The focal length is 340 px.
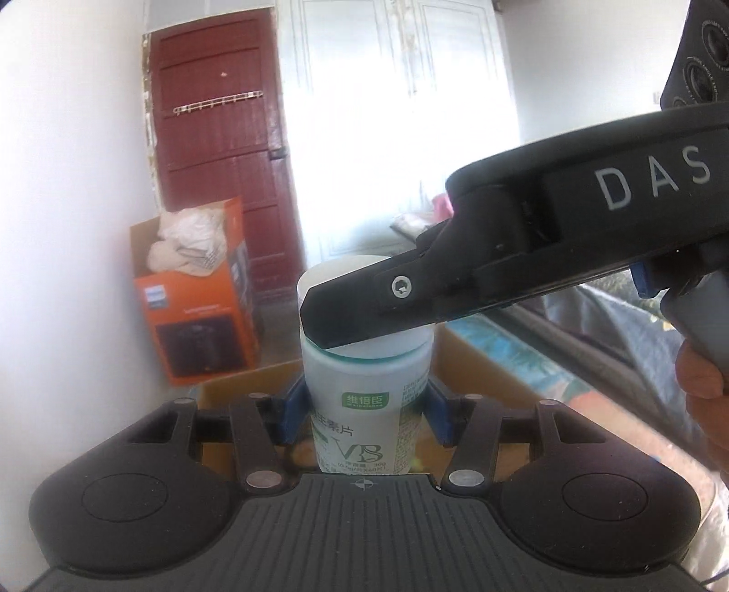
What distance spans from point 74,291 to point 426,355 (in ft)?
3.773

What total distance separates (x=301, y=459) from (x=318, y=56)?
2123 millimetres

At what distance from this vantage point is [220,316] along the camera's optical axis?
1.247m

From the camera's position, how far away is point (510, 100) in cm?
209.5

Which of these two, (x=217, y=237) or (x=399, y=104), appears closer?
(x=217, y=237)

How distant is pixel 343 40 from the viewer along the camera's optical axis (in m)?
1.669

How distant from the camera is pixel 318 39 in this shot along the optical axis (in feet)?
5.333

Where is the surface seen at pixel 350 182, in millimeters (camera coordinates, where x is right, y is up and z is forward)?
(-104, 713, 1992)

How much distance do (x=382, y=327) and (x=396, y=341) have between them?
18 millimetres

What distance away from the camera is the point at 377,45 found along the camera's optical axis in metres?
1.734

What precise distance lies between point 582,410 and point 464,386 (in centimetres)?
17.4

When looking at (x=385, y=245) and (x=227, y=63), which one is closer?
(x=227, y=63)

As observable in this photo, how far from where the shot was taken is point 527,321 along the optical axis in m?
0.633

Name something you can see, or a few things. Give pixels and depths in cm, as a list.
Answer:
- white pill bottle [365,378]: 10.4 cm

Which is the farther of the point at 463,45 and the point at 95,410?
the point at 463,45

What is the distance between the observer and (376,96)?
72.98 inches

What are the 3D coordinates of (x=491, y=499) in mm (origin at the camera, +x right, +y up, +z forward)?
(24, -39, 55)

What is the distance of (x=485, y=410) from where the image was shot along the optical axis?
92 millimetres
